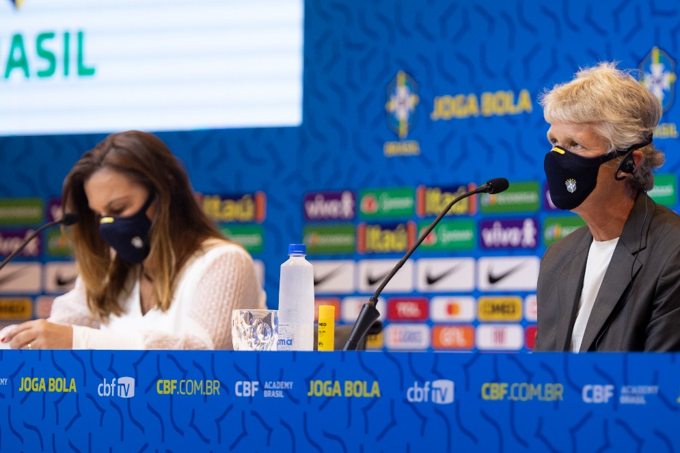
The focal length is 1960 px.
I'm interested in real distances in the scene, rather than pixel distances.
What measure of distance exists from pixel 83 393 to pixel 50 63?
6842mm

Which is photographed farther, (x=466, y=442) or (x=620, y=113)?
(x=620, y=113)

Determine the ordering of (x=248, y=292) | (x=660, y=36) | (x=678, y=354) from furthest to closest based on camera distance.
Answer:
(x=660, y=36), (x=248, y=292), (x=678, y=354)

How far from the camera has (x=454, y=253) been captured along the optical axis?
9242 mm

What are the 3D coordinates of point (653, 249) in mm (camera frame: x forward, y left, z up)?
(4686, -750, -56)

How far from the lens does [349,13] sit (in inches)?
385

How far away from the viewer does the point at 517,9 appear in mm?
9201

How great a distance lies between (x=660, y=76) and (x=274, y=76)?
2092 millimetres

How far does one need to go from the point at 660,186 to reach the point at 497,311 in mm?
990

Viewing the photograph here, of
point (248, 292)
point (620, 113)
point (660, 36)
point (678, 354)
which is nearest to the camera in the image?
point (678, 354)

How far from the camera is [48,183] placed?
10632mm

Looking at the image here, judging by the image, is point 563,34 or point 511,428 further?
point 563,34

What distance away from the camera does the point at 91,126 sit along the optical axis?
33.8ft

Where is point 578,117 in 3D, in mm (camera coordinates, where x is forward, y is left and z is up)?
(4965, -604, 277)

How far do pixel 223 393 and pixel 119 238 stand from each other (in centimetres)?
245

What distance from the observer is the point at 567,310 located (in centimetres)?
503

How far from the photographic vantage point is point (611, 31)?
883 centimetres

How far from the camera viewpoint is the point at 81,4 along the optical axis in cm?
1032

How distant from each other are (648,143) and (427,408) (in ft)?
6.35

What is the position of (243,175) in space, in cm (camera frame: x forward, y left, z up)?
(1002, 49, 26)

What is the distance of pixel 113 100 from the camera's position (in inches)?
401

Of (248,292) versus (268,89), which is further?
(268,89)

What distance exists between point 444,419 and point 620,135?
1.86 meters
